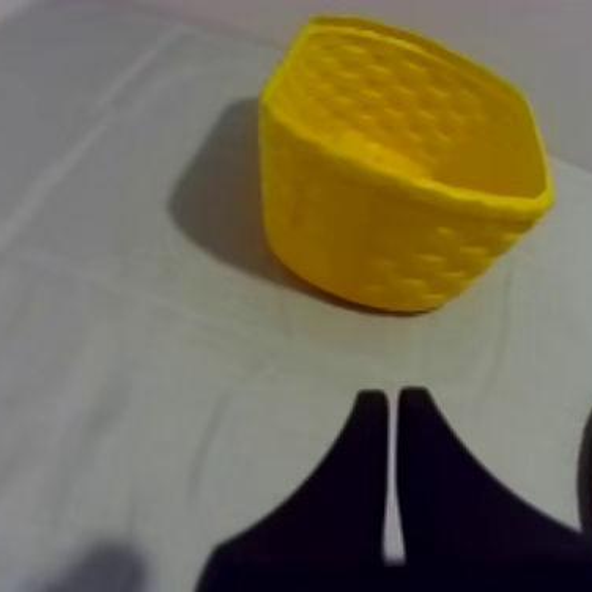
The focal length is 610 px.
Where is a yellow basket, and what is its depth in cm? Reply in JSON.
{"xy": [408, 186], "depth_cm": 32.7}
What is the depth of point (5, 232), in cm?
35.0
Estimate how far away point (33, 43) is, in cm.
54.2
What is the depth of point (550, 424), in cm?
39.5
